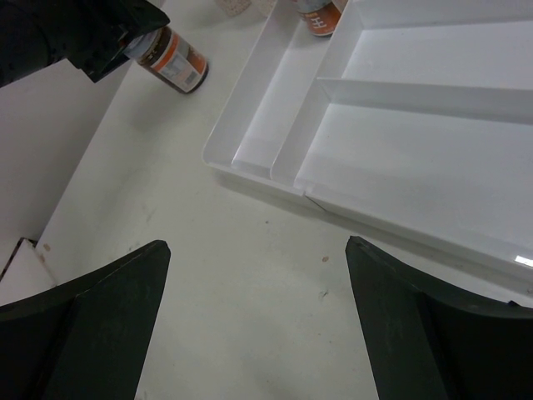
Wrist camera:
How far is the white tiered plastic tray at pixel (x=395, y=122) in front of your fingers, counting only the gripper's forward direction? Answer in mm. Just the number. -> 137
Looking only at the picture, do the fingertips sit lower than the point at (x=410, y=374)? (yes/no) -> no
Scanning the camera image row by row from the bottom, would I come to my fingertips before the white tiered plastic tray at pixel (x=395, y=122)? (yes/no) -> yes
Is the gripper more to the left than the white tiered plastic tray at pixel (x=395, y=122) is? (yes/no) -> yes
